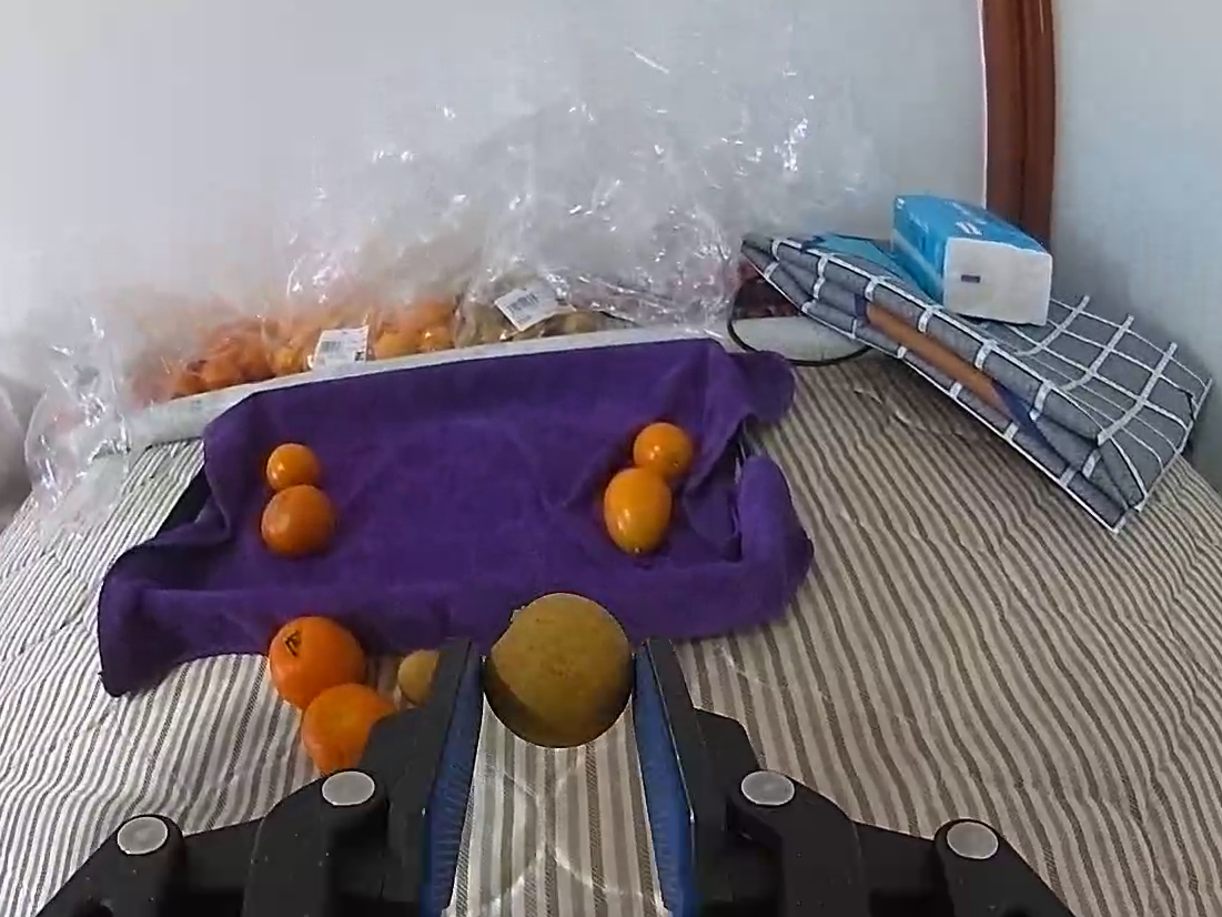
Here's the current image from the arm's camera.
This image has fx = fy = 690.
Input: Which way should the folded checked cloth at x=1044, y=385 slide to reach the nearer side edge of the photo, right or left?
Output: right
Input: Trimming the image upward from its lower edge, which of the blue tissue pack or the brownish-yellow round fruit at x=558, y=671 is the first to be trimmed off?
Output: the brownish-yellow round fruit
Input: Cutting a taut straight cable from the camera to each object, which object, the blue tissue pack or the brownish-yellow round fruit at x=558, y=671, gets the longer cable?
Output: the blue tissue pack
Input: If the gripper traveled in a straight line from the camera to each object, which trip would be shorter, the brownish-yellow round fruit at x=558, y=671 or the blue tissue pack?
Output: the brownish-yellow round fruit
